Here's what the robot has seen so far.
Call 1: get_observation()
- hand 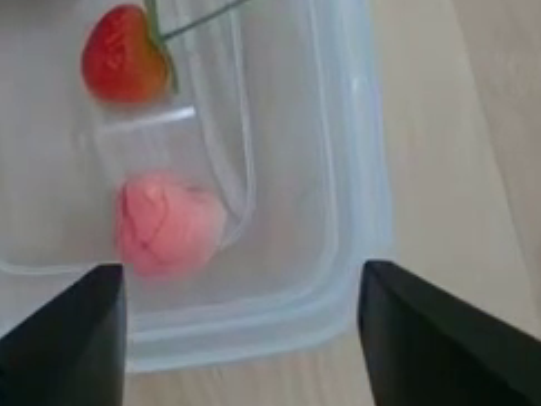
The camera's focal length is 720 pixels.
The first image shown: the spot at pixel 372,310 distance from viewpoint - 10.2 cm
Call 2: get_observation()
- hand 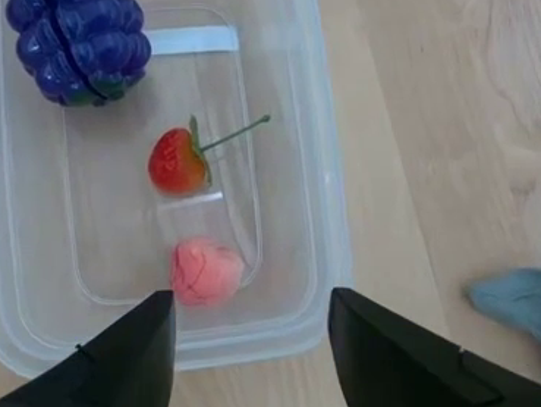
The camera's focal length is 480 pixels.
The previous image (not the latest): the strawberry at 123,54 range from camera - 18.2 cm
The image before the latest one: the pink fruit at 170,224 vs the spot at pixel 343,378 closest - the pink fruit at 170,224
